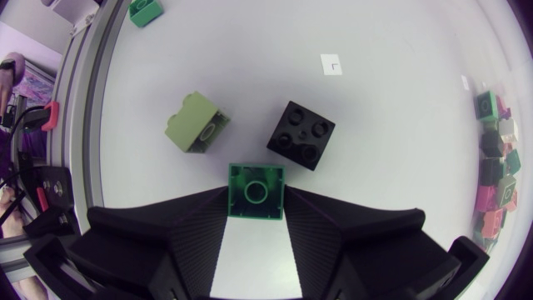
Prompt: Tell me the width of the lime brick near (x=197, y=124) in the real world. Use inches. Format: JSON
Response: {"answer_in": 1.2}

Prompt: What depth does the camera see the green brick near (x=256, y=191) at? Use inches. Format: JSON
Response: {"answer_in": 3.8}

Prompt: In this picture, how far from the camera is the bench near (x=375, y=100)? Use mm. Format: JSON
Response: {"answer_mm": 124}

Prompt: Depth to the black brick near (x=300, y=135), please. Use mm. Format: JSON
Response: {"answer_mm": 108}

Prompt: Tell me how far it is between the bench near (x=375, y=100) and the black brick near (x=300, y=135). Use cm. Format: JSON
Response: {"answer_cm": 7.3}

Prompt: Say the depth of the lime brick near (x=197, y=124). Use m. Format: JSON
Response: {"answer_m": 0.101}

